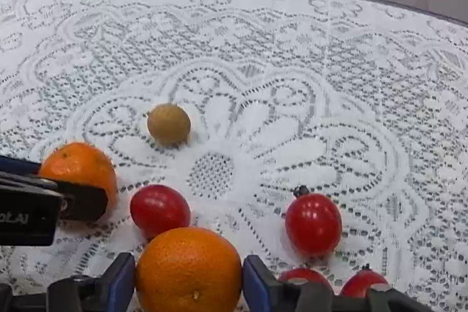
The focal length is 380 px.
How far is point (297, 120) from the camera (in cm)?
26.0
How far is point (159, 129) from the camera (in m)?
0.244
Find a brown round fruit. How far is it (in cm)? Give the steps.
Position in the image: (168, 125)
Edges: (146, 125), (191, 125)
Apparent size = 191 - 146 = 45 px
Physical size ≈ 2.9 cm
Distance = focal length * physical size / apparent size = 380 * 2.9 / 45 = 24.5 cm
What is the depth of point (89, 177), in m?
0.200
